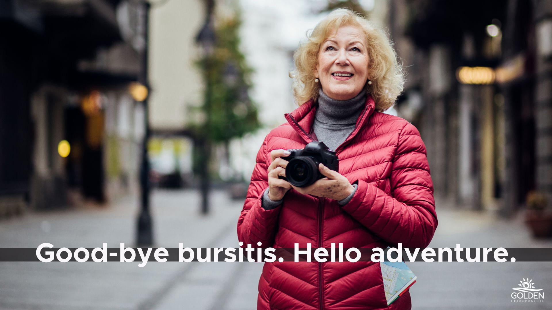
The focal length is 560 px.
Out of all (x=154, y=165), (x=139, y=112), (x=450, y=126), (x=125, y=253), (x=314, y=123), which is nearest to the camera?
(x=314, y=123)

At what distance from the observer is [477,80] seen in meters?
15.5

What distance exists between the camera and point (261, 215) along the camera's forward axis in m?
1.94

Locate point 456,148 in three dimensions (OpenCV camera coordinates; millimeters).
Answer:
(6409, -229, 19875)

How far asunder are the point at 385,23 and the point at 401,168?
3800 cm

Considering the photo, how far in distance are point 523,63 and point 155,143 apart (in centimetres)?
5134

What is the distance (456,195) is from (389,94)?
18.0 metres

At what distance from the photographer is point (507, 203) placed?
14195mm

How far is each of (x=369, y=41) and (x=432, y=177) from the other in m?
21.1

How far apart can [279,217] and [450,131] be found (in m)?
20.2

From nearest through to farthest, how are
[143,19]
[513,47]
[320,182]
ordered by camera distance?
1. [320,182]
2. [143,19]
3. [513,47]

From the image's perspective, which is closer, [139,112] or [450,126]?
[450,126]

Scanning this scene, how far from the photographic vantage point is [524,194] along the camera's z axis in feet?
45.8

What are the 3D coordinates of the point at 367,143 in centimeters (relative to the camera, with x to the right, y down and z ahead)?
(32, -4, 199)

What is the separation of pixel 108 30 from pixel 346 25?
1539 centimetres

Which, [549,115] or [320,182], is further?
[549,115]

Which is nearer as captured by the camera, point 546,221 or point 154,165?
point 546,221

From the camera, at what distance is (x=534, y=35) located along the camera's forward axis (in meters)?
12.7

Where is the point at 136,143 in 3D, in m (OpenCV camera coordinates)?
(-7.83, -0.67, 31.50)

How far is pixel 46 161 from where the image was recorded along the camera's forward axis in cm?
1797

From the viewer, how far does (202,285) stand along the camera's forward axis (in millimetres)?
6727

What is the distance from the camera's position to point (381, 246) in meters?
1.95

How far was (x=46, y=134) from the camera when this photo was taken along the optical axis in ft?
59.6
